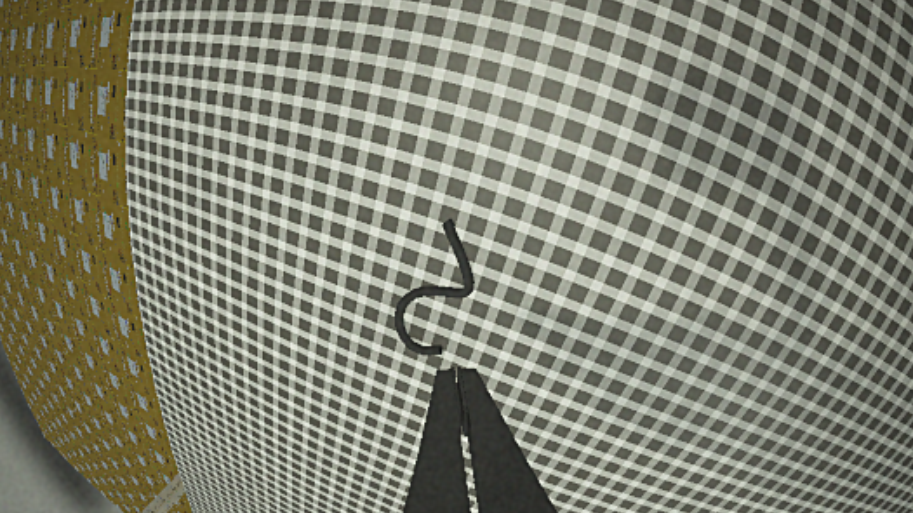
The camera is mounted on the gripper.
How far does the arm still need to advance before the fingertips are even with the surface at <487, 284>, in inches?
The remaining forward travel before the fingers are even with the surface at <487, 284> is 4.0 inches.
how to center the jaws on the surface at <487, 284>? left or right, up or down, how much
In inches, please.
The lateral and vertical move bringing the gripper in line with the surface at <487, 284> is 1.1 inches right and 0.2 inches up.
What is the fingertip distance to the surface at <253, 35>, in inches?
The gap from the gripper tips to the surface at <253, 35> is around 9.6 inches.
